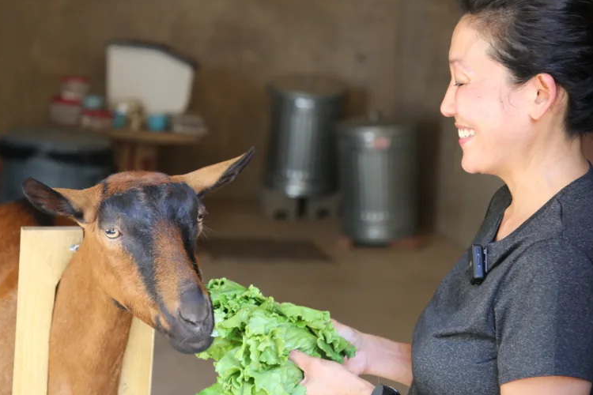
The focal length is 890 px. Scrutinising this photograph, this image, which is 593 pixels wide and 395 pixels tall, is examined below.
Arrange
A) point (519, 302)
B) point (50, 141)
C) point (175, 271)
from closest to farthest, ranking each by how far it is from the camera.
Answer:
point (519, 302) → point (175, 271) → point (50, 141)

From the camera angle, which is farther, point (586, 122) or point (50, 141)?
point (50, 141)

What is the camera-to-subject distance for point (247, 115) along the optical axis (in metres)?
8.67

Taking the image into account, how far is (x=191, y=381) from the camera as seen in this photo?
15.5 ft

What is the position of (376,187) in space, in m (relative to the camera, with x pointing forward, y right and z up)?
(7.40, 0.66, 0.08)

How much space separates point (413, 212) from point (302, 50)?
2.05 metres

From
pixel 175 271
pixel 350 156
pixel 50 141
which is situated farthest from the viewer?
pixel 350 156

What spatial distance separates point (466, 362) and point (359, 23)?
23.9ft

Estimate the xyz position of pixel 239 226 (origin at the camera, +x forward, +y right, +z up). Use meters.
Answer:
(7.77, -0.49, -0.25)

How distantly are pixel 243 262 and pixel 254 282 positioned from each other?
0.45 m

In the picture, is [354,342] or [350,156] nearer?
[354,342]

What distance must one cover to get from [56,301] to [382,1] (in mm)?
7039

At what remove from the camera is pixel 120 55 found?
739 cm

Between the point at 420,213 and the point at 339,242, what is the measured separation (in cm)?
124

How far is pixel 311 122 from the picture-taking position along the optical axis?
25.9 feet

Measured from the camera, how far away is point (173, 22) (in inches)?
328

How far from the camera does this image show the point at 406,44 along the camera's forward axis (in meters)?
8.69

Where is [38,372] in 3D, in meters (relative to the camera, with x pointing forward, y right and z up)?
(2.16, -0.63, -0.43)

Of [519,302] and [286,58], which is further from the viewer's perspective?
[286,58]

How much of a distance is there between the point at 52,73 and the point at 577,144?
709cm

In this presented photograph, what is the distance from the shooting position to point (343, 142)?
7430 millimetres

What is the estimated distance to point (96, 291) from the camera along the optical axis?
210cm

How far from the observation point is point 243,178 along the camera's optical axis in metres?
8.73
